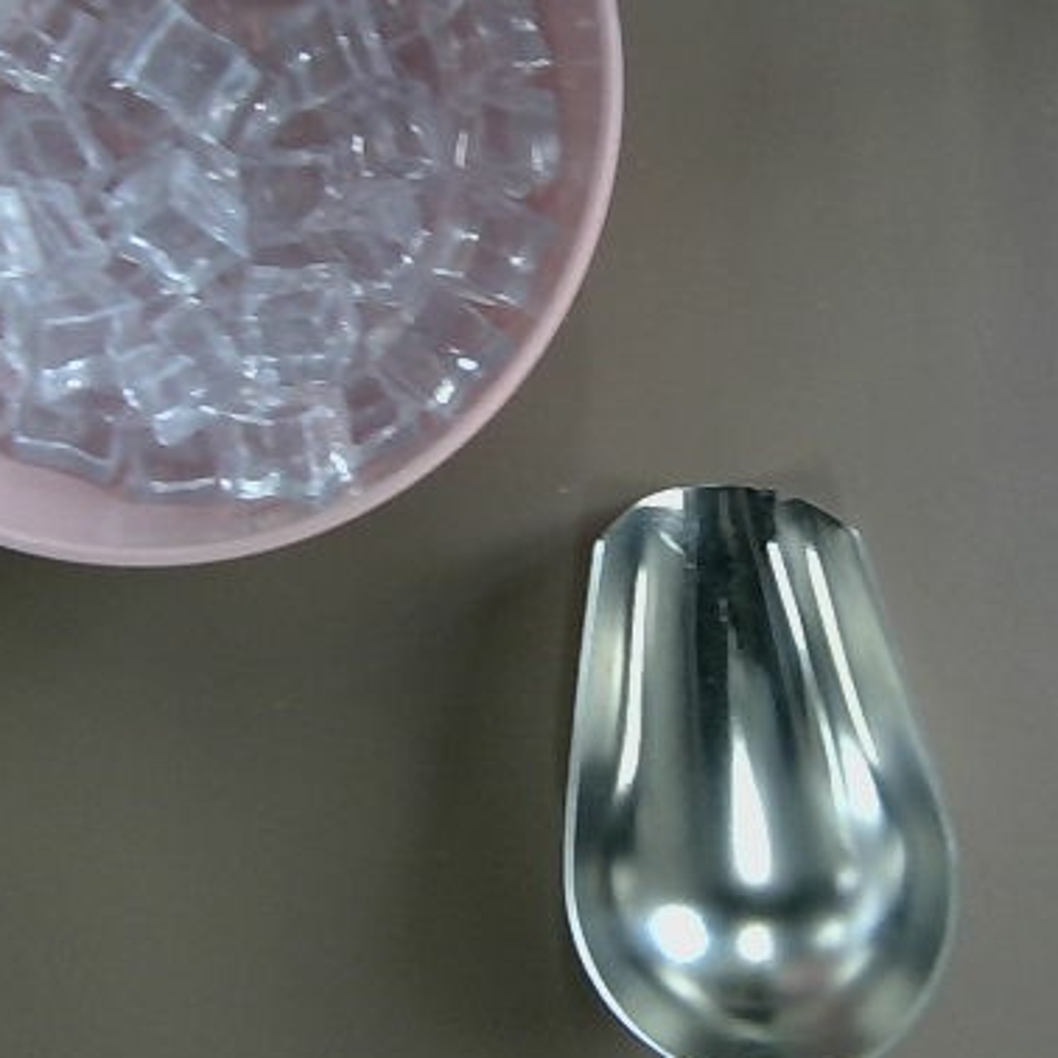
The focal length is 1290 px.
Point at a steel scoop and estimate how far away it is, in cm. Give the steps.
Position in the image: (759, 860)
Endpoints: (569, 801), (939, 801)
Apparent size = 939 - 569 = 370 px
Physical size ≈ 9.6 cm
Distance from the camera = focal length * physical size / apparent size = 1290 * 9.6 / 370 = 33.5 cm
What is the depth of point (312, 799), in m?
0.366
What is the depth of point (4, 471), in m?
0.295
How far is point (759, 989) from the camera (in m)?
0.340
